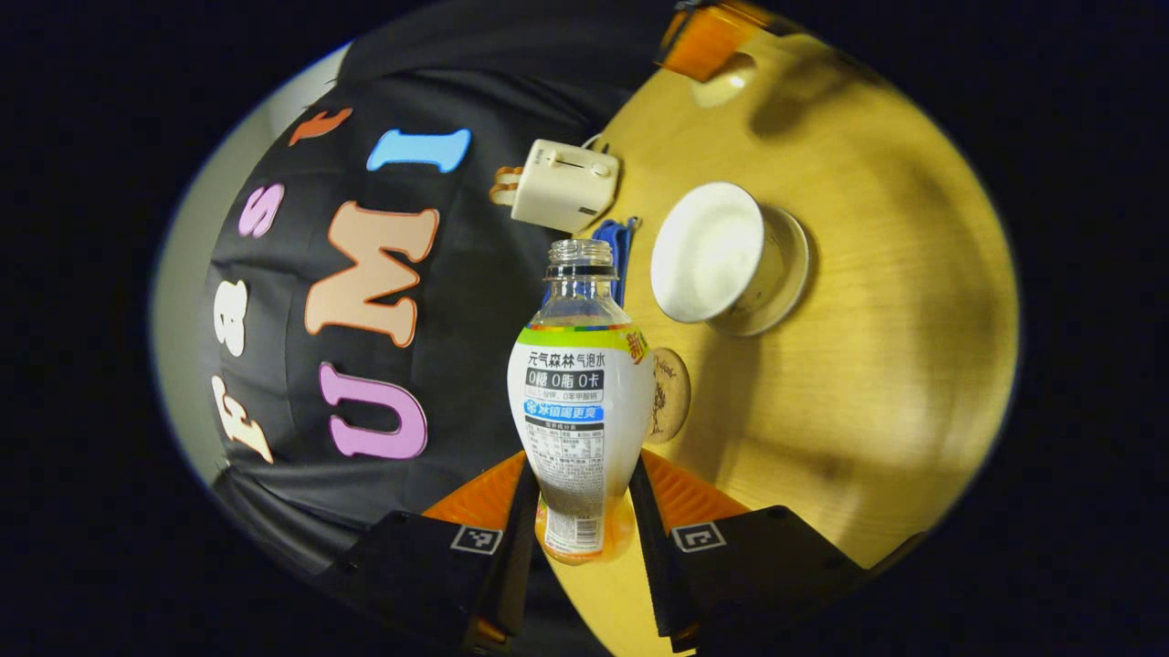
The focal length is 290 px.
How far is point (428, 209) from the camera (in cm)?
54.7
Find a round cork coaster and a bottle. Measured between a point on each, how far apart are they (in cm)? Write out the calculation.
Round cork coaster: pixel (671, 395), depth ~ 21.6 cm
Bottle: pixel (582, 386), depth ~ 8.7 cm
Gap across the image ~ 7.8 cm
Depth gap = 21.6 - 8.7 = 12.9 cm
Total distance = sqrt(gap across the image**2 + depth gap**2) = sqrt(7.8**2 + 12.9**2) = 15.1 cm
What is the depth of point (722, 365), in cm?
18.2
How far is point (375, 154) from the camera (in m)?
0.462
